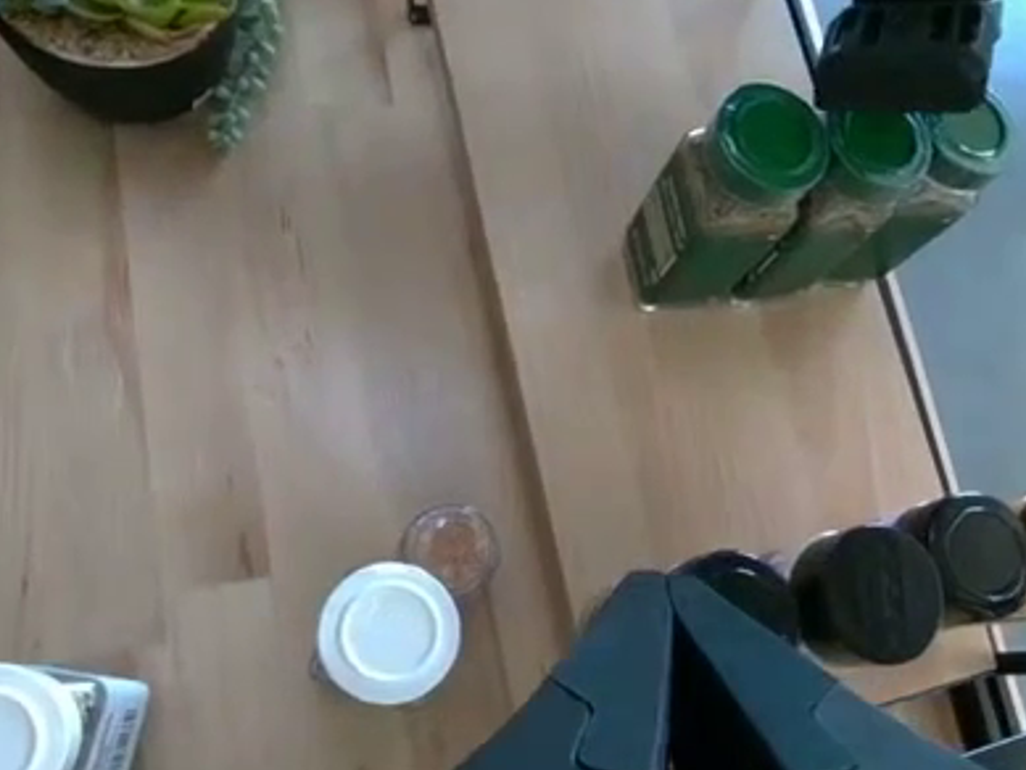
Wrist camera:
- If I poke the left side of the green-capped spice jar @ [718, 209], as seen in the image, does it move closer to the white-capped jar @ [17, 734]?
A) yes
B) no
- B
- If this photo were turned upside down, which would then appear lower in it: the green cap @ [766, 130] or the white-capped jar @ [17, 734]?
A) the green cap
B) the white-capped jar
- A
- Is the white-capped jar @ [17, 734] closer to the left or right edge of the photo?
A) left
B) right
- A
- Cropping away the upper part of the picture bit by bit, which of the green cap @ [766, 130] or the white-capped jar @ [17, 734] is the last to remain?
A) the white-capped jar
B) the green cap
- A
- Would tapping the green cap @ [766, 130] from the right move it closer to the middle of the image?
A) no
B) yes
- B
